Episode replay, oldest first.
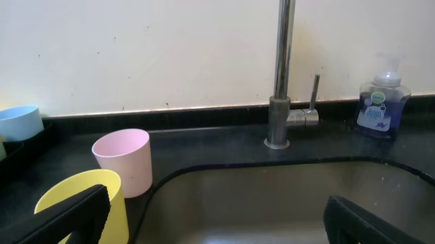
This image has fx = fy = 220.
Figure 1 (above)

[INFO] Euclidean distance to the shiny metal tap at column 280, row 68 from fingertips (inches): 12.5
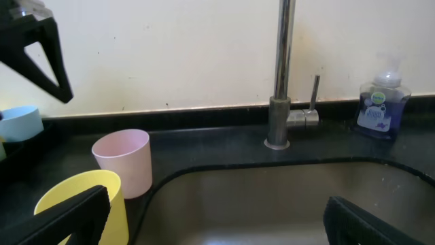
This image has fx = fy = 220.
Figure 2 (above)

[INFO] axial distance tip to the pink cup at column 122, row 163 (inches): 6.3
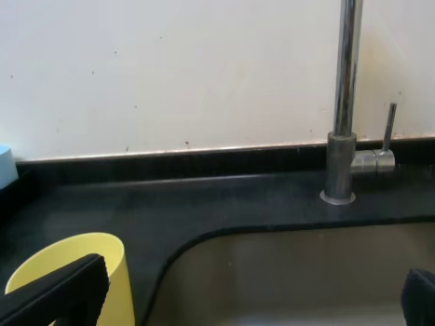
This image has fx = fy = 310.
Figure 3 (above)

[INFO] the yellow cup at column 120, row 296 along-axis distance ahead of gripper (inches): 3.2
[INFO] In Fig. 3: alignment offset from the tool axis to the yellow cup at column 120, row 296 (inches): 4.0 to the left, 4.4 down
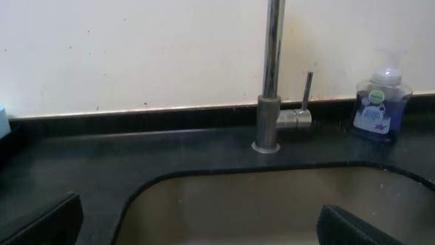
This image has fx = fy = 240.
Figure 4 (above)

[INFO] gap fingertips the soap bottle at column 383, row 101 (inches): 17.5
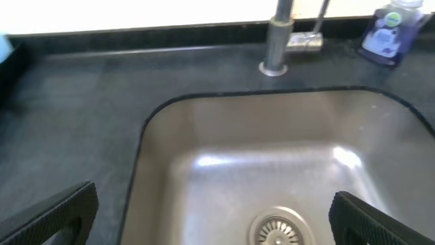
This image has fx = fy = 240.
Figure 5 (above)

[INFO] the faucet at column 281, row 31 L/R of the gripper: right
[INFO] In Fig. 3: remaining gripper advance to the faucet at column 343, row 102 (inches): 11.8
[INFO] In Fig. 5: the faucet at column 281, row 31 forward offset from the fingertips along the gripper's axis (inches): 12.7
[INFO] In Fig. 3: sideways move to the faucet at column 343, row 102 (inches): 4.1 to the right
